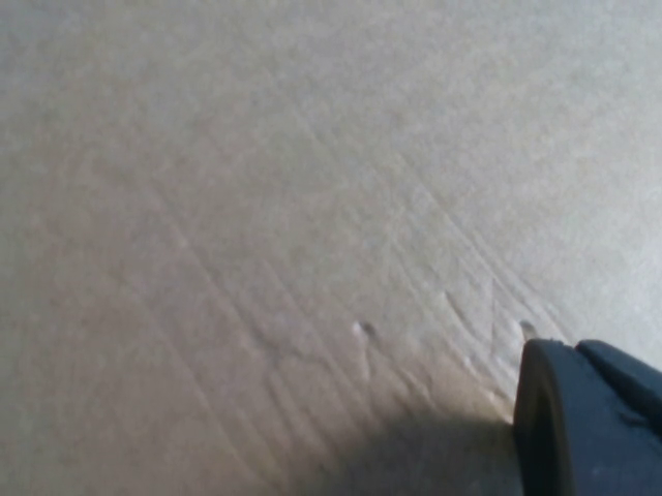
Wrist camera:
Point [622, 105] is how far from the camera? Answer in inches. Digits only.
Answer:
6.8
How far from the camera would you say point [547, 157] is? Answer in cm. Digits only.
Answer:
15.6
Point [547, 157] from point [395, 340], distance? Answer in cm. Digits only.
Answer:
6.8
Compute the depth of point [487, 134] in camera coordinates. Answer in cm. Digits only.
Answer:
15.5
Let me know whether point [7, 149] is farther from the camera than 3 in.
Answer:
yes
